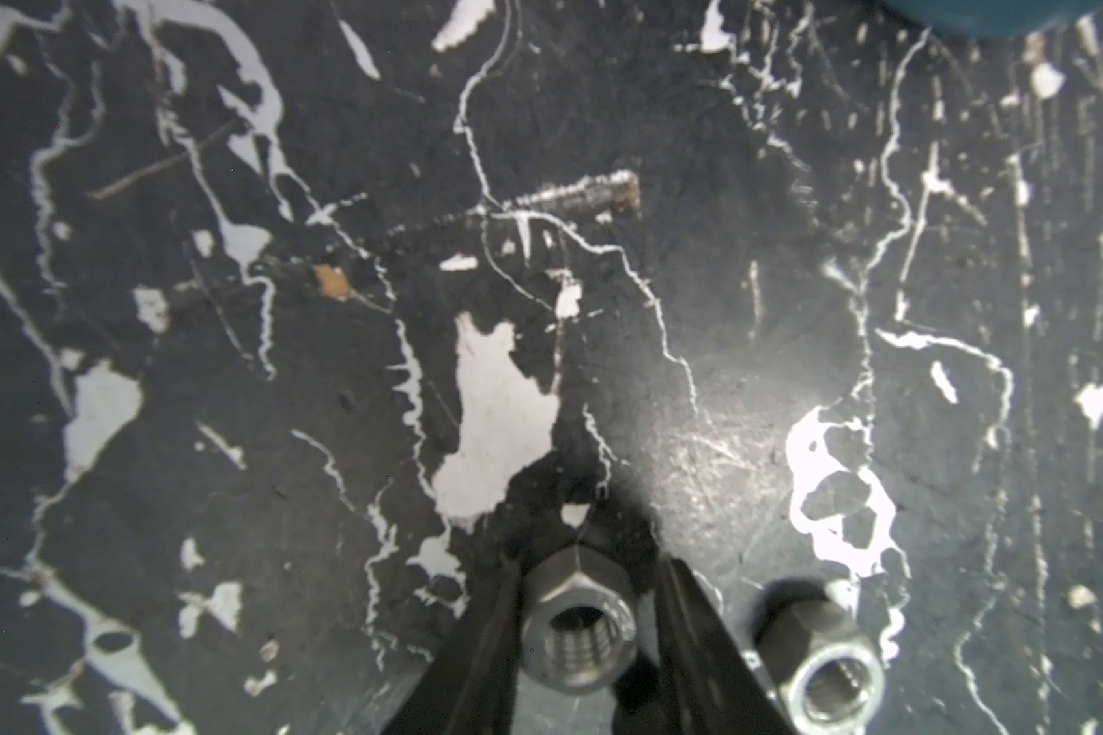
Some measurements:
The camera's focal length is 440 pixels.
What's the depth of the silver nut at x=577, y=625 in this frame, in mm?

Close to 90 mm.

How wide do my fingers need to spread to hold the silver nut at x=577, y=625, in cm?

Somewhere near 2.2 cm.

